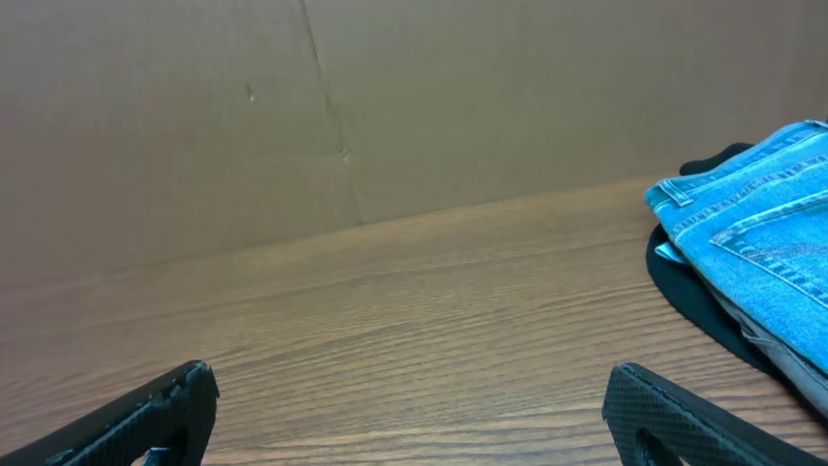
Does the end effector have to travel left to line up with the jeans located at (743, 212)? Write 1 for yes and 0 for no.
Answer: 0
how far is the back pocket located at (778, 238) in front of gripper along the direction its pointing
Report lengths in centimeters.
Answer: About 23.2 cm.
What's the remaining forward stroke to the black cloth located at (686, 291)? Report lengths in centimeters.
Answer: Close to 23.4 cm.
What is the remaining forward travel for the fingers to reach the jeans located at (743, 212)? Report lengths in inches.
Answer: That'd be 10.6 in.
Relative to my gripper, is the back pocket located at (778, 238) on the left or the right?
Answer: For the back pocket located at (778, 238), it's right.
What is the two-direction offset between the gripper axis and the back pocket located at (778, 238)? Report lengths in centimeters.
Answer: Shift 29.5 cm right and 7.3 cm down.
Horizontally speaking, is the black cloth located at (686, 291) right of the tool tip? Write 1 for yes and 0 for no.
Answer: 1
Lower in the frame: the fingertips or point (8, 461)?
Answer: Point (8, 461) is lower in the frame.
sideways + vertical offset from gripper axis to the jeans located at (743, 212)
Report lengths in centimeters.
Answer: It's 29.1 cm right and 6.6 cm down in the gripper's frame.
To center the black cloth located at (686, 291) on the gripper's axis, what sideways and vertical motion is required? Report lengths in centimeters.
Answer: Move 23.6 cm right and 12.5 cm down.
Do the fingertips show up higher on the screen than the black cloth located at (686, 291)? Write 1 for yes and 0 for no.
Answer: 0.
